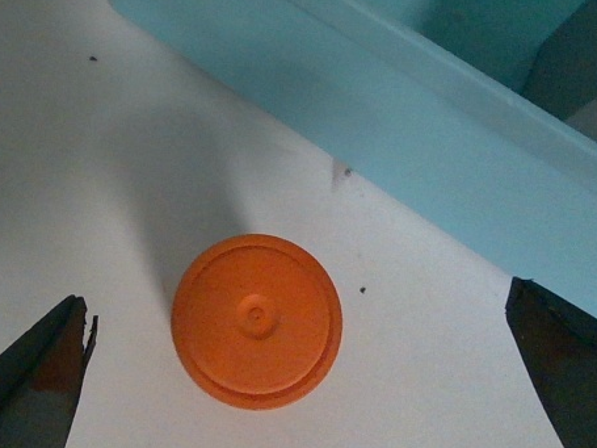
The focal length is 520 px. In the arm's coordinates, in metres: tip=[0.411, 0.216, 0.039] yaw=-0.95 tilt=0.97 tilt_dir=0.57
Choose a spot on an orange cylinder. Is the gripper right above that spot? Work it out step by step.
Orange cylinder: at (259, 319)
Where the gripper would land: (251, 334)
Offset right in the image ≈ 0.002 m
Offset up in the image ≈ 0.004 m
Image right, in the arm's axes = (cos(yaw), sin(yaw)) = (cos(-0.95), sin(-0.95)) = (0.582, -0.813)
Image up, in the arm's axes = (-sin(yaw), cos(yaw)) = (0.813, 0.582)
Move = offset right · image right + offset up · image up = 0.002 · (0.582, -0.813) + 0.004 · (0.813, 0.582) = (0.004, 0.001) m
New position = tip + move = (0.411, 0.216) + (0.004, 0.001) = (0.415, 0.217) m
Distance to move = √(0.004² + 0.001²) = 0.004 m
Lined up (within 0.02 m)? 0.004 < 0.02, so yes
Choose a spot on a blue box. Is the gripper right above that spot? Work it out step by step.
Blue box: at (378, 113)
Where the gripper would land: (251, 334)
Offset right in the image ≈ 0.049 m
Offset up in the image ≈ 0.083 m
Image right, in the arm's axes = (cos(yaw), sin(yaw)) = (cos(-0.95), sin(-0.95)) = (0.582, -0.813)
Image up, in the arm's axes = (-sin(yaw), cos(yaw)) = (0.813, 0.582)
Move = offset right · image right + offset up · image up = 0.049 · (0.582, -0.813) + 0.083 · (0.813, 0.582) = (0.096, 0.008) m
New position = tip + move = (0.411, 0.216) + (0.096, 0.008) = (0.507, 0.224) m
Distance to move = √(0.096² + 0.008²) = 0.096 m
Lined up (within 0.02 m)? 0.096 ≥ 0.02, so no
